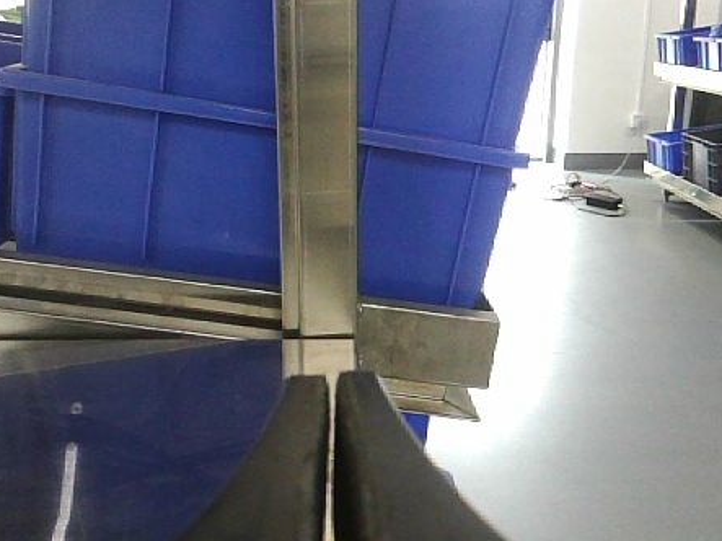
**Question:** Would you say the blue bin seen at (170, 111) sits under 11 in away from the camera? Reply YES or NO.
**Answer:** NO

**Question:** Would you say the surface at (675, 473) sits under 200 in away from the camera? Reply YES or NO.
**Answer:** YES

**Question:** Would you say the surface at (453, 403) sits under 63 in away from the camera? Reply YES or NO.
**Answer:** YES

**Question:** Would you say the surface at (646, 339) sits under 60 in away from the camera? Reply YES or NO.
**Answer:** NO

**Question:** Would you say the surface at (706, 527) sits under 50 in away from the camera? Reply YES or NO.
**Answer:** NO

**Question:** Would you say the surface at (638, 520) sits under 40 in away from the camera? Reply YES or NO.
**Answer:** NO

